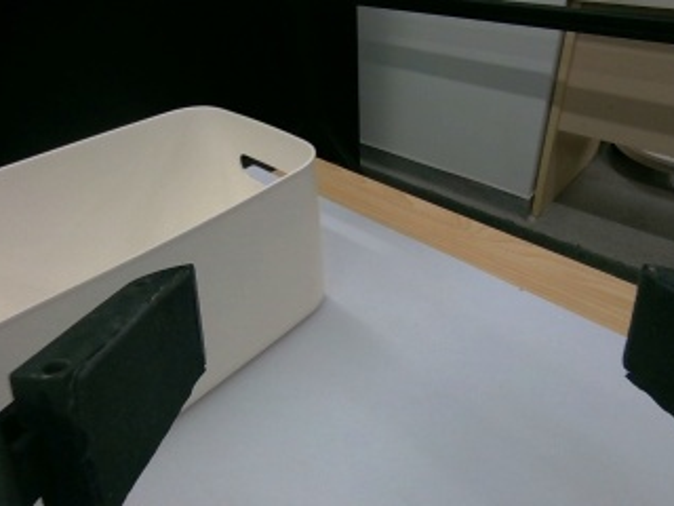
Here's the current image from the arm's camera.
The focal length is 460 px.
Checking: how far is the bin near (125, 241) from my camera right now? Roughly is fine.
That's 44 centimetres.

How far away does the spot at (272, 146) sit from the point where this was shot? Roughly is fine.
Maybe 38 centimetres.

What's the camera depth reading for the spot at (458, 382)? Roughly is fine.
Its depth is about 34 centimetres.

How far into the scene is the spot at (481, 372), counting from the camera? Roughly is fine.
It's roughly 35 centimetres from the lens.

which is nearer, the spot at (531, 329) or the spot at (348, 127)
The spot at (531, 329), by the look of it.

